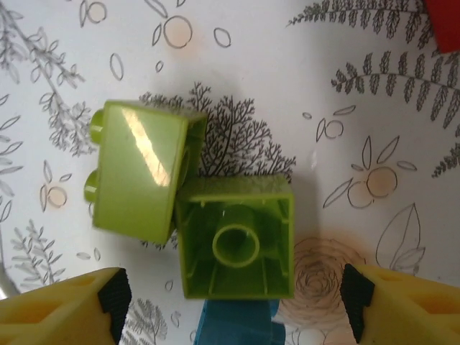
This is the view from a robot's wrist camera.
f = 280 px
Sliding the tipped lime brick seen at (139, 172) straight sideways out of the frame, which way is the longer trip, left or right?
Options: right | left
right
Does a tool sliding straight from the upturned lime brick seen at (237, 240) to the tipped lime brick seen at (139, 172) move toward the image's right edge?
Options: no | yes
no
